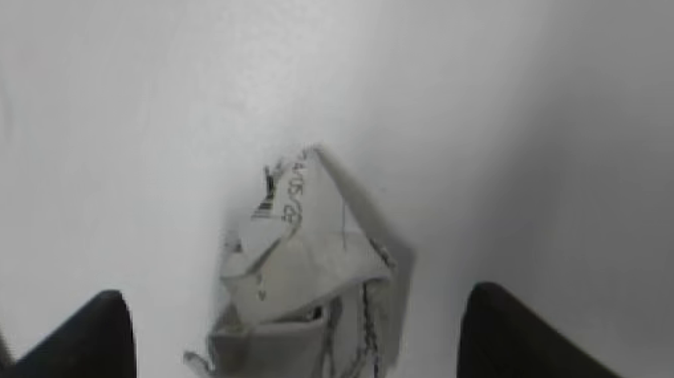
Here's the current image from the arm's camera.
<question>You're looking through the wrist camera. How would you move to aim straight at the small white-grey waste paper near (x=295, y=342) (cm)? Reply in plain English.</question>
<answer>I'd say 0.1 cm to the left and 0.5 cm down.</answer>
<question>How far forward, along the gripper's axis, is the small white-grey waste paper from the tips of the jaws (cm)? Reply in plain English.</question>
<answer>Something like 0.6 cm.</answer>
